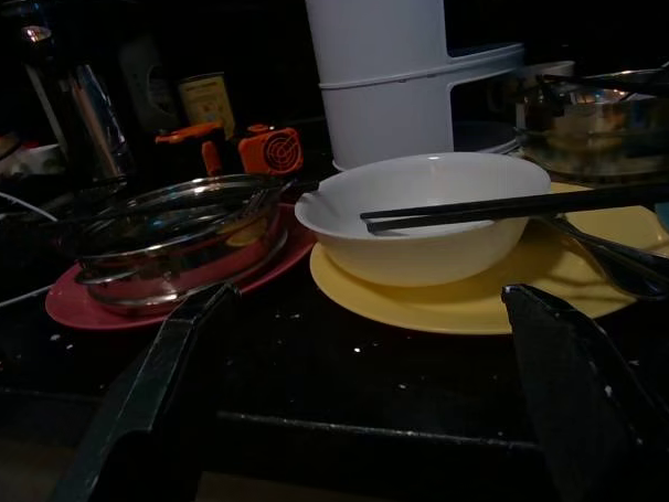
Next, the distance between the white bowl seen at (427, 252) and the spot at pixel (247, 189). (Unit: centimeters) Approximately 21.0 centimeters
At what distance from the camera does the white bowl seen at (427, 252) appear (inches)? Approximately 8.9 inches
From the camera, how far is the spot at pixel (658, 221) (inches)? Approximately 10.2 inches
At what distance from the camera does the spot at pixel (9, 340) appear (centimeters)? Approximately 30.7 centimeters
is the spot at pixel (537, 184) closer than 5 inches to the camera No
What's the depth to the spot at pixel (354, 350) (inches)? Approximately 9.1 inches
